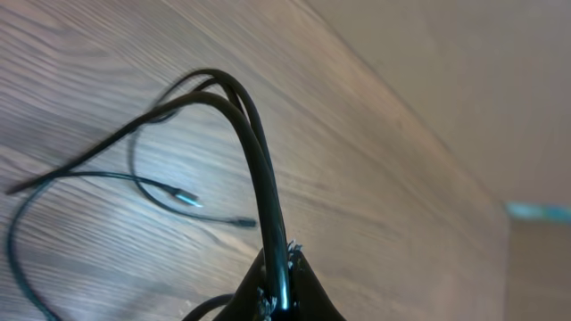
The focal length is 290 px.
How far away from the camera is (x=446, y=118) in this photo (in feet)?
2.013

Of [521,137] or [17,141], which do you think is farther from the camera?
[521,137]

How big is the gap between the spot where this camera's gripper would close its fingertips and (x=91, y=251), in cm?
26.0

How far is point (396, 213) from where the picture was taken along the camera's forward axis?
1.832 feet

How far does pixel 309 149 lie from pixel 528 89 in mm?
391

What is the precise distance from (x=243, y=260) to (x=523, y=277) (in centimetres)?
88.8

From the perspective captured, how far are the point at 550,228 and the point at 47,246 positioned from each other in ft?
3.726

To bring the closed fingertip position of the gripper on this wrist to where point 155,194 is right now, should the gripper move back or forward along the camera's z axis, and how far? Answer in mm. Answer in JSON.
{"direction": "forward", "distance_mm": 214}

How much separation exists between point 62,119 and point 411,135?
23.21 inches

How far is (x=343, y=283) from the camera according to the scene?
0.459 m

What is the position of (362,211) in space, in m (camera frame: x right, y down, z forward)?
(0.131, 0.088, 0.501)

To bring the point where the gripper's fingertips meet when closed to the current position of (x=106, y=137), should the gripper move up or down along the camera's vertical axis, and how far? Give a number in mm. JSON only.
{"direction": "up", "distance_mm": 57}

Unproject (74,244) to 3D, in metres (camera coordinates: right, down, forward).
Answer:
(-0.196, 0.077, 0.265)

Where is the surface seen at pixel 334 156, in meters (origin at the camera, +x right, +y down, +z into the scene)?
(0.077, -0.007, 0.472)

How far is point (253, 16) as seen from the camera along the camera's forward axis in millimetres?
405

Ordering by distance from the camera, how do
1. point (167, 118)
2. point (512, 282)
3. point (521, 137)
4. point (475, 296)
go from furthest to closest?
point (512, 282)
point (475, 296)
point (521, 137)
point (167, 118)

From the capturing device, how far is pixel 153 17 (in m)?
0.324

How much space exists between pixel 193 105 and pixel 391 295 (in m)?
0.471

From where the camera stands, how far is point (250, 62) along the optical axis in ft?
1.293

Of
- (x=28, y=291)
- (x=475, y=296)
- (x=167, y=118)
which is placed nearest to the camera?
(x=28, y=291)

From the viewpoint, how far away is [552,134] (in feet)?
1.834

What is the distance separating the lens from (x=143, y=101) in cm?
31.0

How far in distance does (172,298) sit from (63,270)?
0.105 meters

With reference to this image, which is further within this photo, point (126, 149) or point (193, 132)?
point (193, 132)

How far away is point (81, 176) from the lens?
0.273m

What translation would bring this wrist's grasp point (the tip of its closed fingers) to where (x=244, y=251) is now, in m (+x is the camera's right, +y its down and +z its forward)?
(-0.052, 0.080, 0.269)

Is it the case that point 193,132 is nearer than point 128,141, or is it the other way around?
point 128,141
